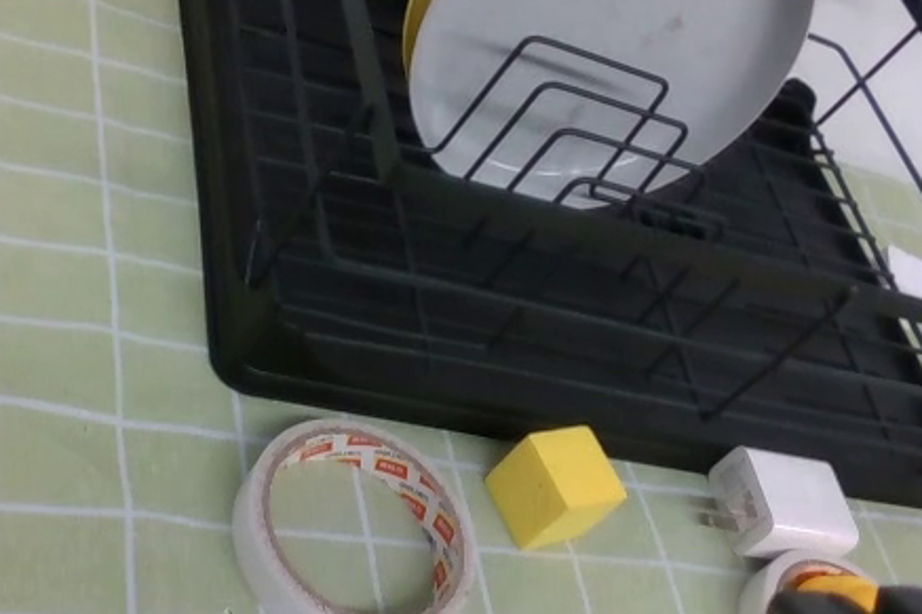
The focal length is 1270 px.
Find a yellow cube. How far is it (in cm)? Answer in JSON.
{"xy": [553, 486], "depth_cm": 51.2}
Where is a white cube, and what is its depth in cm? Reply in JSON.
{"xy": [783, 503], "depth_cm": 58.4}
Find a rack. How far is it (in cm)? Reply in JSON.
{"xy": [699, 317], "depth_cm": 65.5}
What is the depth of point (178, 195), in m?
0.578
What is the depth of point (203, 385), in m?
0.514
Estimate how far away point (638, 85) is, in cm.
64.0
